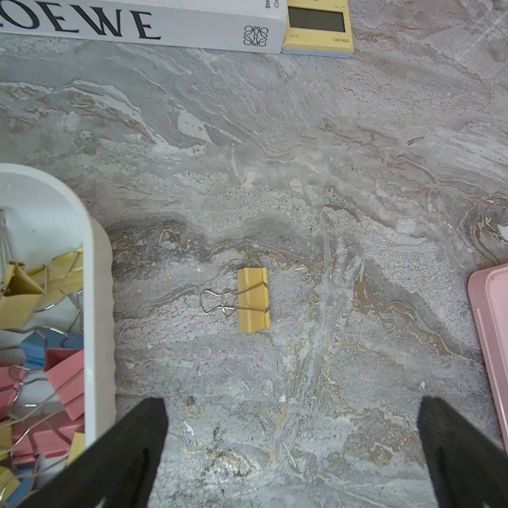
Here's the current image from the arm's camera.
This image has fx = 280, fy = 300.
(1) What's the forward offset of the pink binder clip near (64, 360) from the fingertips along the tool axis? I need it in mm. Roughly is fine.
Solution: 74mm more.
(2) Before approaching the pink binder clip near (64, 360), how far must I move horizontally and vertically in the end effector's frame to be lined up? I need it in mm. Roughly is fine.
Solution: You'd move 154mm to the left and 57mm down.
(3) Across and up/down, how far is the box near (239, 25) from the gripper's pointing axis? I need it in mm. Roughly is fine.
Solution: The gripper should go 52mm to the left and 143mm up.
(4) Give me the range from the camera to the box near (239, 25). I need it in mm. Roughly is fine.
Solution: About 256mm.
